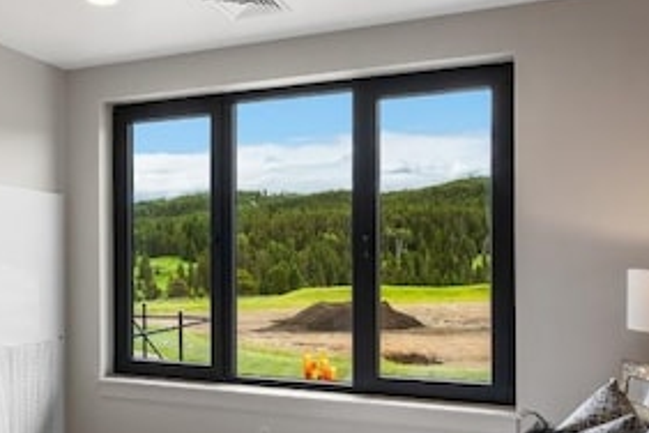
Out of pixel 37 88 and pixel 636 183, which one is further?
pixel 37 88

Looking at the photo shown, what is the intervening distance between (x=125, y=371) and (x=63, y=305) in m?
0.55

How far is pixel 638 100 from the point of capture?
128 inches

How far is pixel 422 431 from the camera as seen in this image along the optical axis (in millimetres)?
3416

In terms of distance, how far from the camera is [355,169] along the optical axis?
3748 millimetres

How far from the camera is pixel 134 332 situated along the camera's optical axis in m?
4.12

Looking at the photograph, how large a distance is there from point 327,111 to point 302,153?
10.1 inches

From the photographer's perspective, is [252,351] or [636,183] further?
[252,351]

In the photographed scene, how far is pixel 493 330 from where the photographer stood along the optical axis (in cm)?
353

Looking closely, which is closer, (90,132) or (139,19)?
(139,19)

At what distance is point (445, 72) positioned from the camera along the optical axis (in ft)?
12.0

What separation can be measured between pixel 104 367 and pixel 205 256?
91cm

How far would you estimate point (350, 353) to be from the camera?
3.74 m

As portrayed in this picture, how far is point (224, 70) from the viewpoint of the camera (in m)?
3.85

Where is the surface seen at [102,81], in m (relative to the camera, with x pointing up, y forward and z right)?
(0.79, 4.06, -1.32)

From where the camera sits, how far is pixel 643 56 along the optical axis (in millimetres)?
3256

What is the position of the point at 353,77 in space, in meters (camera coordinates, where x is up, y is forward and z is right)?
(0.71, 3.75, 0.12)

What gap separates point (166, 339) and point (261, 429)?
0.82 m

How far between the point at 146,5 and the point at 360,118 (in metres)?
1.23

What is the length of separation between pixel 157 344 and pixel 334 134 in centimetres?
159

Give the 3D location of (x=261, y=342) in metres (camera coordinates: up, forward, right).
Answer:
(-0.71, 3.91, -0.37)
